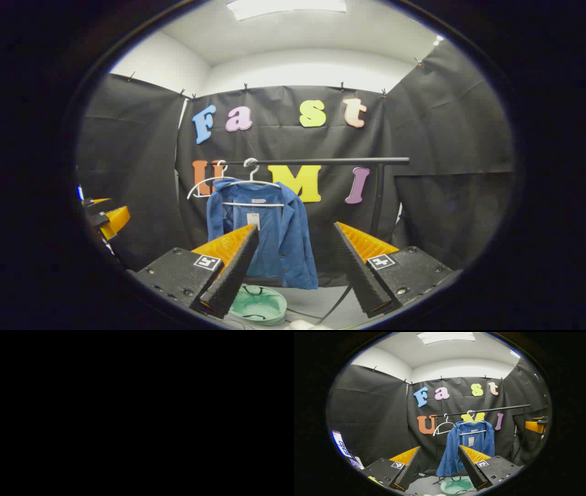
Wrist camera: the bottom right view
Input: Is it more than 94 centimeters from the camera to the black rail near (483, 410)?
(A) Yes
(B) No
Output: B
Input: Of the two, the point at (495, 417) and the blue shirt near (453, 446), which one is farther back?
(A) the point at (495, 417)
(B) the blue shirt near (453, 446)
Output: A
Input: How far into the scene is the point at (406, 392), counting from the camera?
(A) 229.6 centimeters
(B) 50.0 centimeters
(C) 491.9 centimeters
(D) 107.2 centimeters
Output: D
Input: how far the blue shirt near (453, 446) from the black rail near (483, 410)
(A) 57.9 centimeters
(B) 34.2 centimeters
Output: B
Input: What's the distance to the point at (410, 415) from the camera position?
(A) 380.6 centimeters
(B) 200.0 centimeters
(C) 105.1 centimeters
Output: C
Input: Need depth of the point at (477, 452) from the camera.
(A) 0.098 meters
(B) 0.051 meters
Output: A
